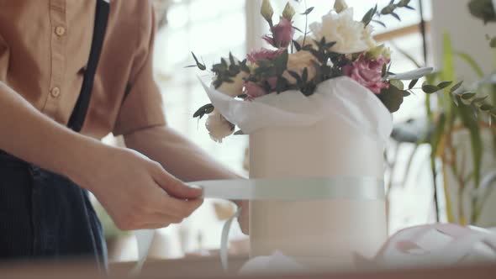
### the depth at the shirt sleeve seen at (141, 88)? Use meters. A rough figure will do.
approx. 1.35m

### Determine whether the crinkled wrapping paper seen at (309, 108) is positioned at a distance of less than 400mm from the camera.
no

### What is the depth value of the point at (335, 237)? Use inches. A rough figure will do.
approx. 35in

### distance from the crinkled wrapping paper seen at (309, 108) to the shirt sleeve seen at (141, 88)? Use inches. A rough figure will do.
approx. 20in

